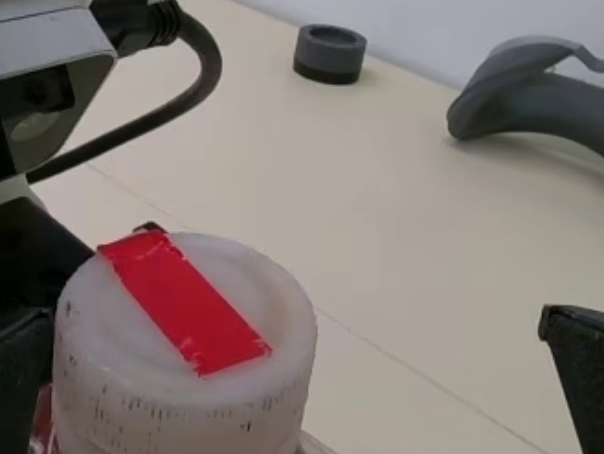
farther from camera: the spot at (65,298) or the spot at (599,81)?
=> The spot at (599,81), by depth.
Is there a pale cap in this image?
=> yes
I need to know: is the spot at (248,307) over 14 cm from the camera?
=> no
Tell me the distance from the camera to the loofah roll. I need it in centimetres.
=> I can't tell, because I don't see any loofah roll.
